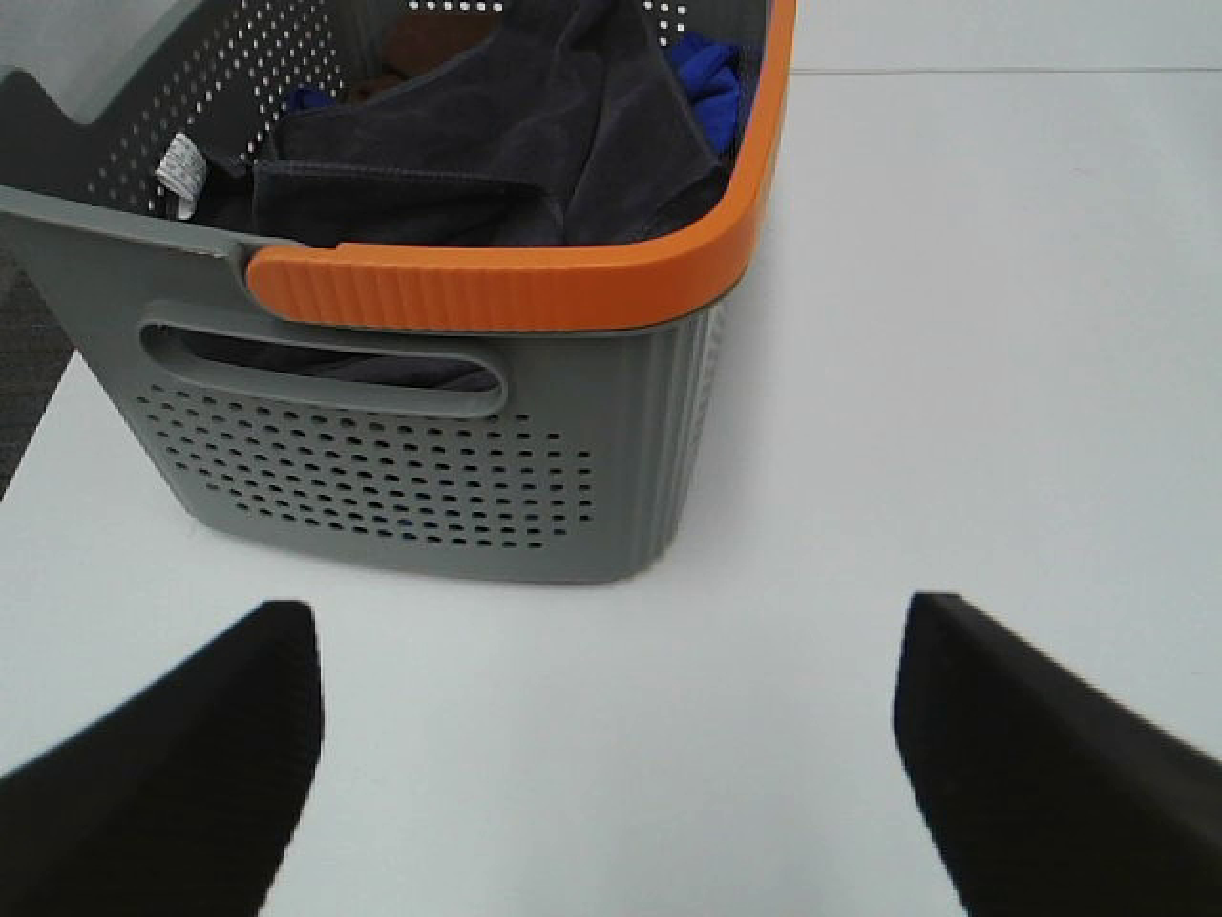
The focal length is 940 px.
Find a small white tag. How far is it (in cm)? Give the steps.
Pixel: (182, 170)
Edge pixels: (160, 187), (205, 165)
Apparent size = √((205 - 160)² + (187 - 165)²) = 50 px
True size ≈ 2.3 cm
Distance = focal length · true size / apparent size = 940 · 2.3 / 50 = 43.2 cm
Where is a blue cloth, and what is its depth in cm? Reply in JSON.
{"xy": [711, 86], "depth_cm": 51.5}
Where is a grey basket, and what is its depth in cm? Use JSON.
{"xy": [442, 480], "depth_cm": 34.8}
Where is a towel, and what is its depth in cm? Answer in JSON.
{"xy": [499, 134], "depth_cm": 53.8}
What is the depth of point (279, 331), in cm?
28.7
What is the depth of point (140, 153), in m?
0.398
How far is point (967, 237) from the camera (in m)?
0.577
